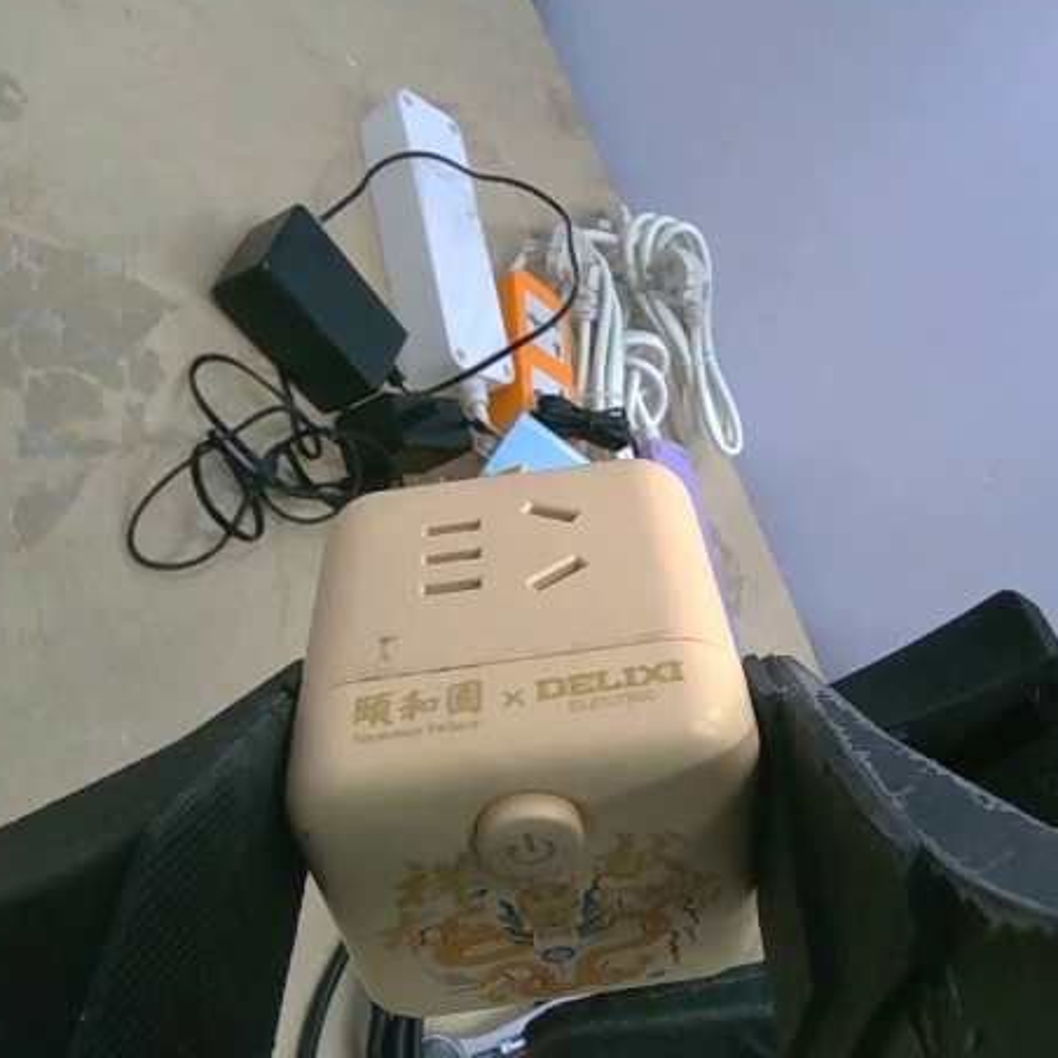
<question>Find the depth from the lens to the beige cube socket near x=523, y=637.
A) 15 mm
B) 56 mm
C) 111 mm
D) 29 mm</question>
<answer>C) 111 mm</answer>
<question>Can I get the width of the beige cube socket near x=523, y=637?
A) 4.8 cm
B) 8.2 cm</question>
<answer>A) 4.8 cm</answer>
